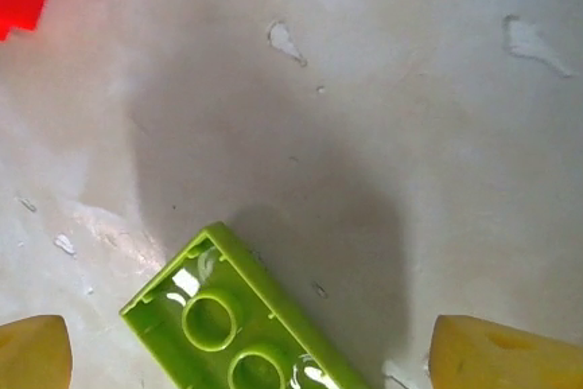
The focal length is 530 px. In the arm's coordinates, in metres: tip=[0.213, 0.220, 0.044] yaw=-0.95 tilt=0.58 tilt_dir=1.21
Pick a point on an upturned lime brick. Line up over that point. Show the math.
Upturned lime brick: at (268, 366)
Spot straight below the gripper: (286, 308)
Gap right in the image ≈ -0.006 m
Gap up in the image ≈ -0.015 m
Image right, in the arm's axes = (cos(yaw), sin(yaw)) = (cos(-0.95), sin(-0.95)) = (0.582, -0.813)
Image up, in the arm's axes = (-sin(yaw), cos(yaw)) = (0.813, 0.582)
Move = gap right * image right + gap up * image up = -0.006 * (0.582, -0.813) + (-0.015) * (0.813, 0.582) = (-0.016, -0.004) m
Goal = tip + move = (0.213, 0.220) + (-0.016, -0.004) = (0.197, 0.216) m
Distance to move = sqrt((-0.016)^2 + (-0.004)^2) = 0.016 m
Lined up before moving (within 0.02 m)? 0.016 < 0.02, so yes
